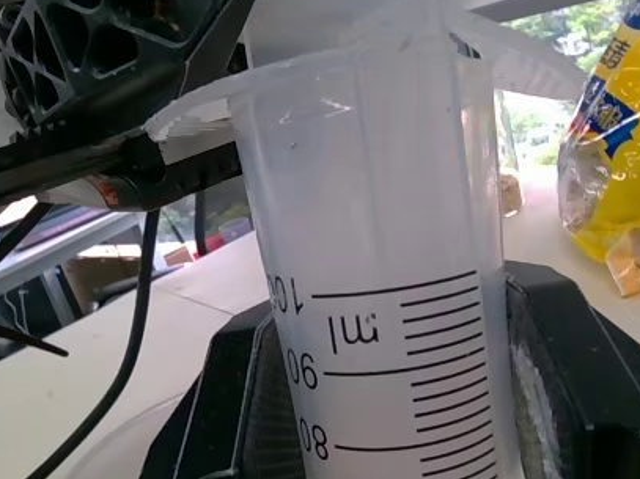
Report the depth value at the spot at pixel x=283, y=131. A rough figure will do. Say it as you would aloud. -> Seven centimetres
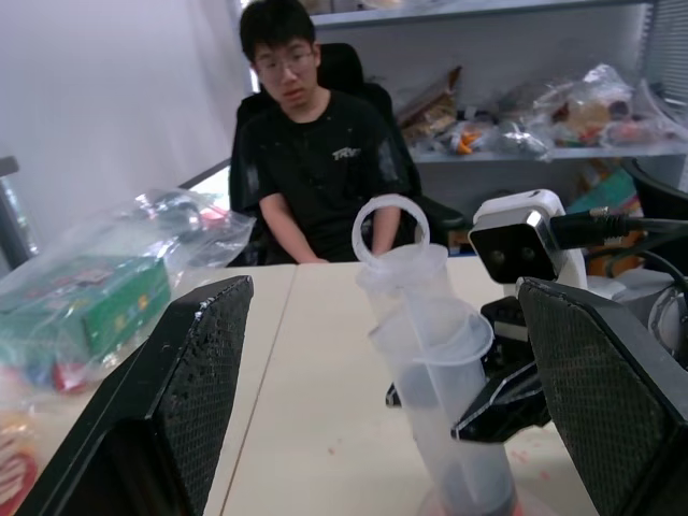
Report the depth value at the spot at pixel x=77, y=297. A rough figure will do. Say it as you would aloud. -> Forty-eight centimetres
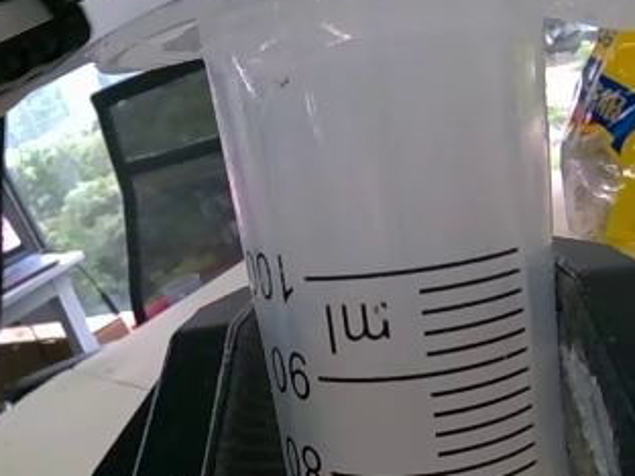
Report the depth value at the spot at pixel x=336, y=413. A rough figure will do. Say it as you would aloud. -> Eight centimetres
